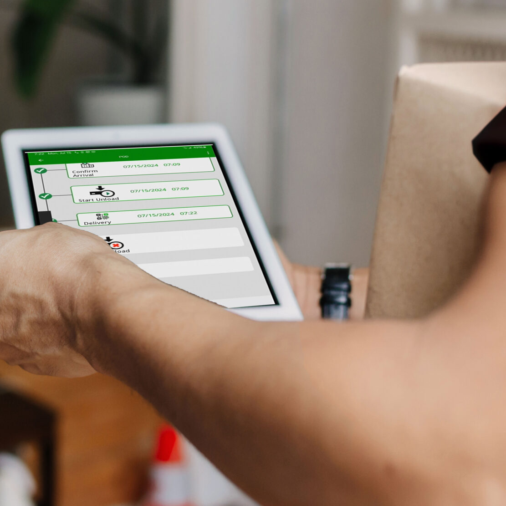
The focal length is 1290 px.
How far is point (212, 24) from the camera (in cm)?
230.1
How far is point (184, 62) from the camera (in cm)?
230.6
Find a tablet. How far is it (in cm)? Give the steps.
Pixel: (156, 207)
Edge pixels: (3, 134), (298, 305)
Size in pixels = √((298 − 3)² + (305 − 134)²) = 341 px
Real size ≈ 27.8 cm
Depth = focal length × real size ÷ size in pixels = 1290 × 27.8 ÷ 341 = 105.2 cm
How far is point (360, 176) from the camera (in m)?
2.15
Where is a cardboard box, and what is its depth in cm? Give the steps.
Pixel: (432, 185)
Edge pixels: (401, 316), (462, 64)
Size in pixels = √((462 − 401)² + (316 − 64)²) = 259 px
Real size ≈ 20.1 cm
Depth = focal length × real size ÷ size in pixels = 1290 × 20.1 ÷ 259 = 100.1 cm
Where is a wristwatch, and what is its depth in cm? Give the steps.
Pixel: (335, 292)
Edge pixels: (334, 319), (337, 263)
Size in pixels = √((337 − 334)² + (319 − 263)²) = 56 px
Real size ≈ 4.9 cm
Depth = focal length × real size ÷ size in pixels = 1290 × 4.9 ÷ 56 = 112.9 cm
